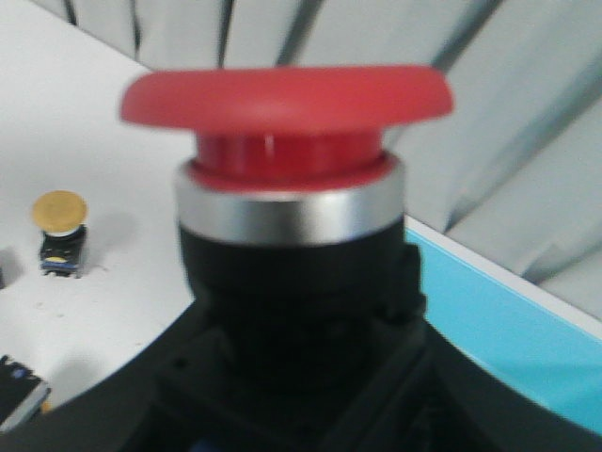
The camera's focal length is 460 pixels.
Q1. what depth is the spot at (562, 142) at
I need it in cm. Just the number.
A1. 40.3

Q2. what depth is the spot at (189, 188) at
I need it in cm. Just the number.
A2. 6.7

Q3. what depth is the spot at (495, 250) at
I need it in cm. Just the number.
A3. 53.0

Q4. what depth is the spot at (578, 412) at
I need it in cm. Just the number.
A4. 41.3

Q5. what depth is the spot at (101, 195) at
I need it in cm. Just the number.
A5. 45.6

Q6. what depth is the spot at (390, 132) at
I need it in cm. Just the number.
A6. 49.9

